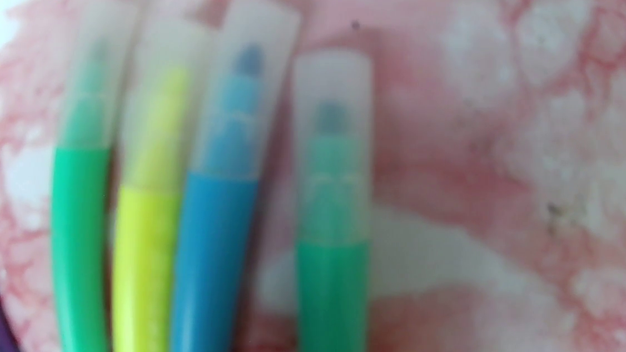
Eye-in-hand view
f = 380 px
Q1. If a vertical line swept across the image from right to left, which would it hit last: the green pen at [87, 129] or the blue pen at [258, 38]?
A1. The green pen.

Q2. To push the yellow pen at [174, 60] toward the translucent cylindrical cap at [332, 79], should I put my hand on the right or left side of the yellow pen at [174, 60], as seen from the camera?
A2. Left.

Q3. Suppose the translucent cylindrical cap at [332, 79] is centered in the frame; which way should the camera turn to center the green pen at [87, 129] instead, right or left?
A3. Left.

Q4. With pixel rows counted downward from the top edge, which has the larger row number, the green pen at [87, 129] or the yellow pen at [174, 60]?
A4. The green pen.

